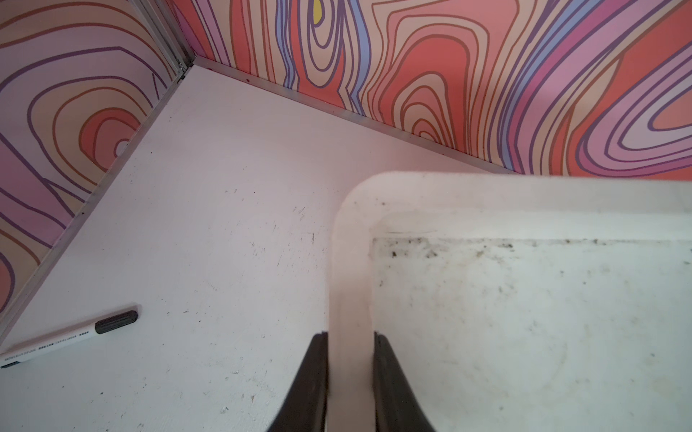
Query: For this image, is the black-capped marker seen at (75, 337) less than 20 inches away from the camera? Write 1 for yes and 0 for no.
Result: 1
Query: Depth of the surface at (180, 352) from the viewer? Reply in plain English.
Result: Judging by eye, the surface at (180, 352) is 11.9 inches from the camera.
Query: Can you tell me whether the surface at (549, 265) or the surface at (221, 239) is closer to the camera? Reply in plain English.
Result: Of the surface at (549, 265) and the surface at (221, 239), nearest the camera position is the surface at (549, 265).
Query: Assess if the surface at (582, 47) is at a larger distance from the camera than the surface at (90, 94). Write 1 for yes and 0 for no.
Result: 0
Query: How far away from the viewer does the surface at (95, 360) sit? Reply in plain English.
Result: The range from the camera to the surface at (95, 360) is 11.5 inches.
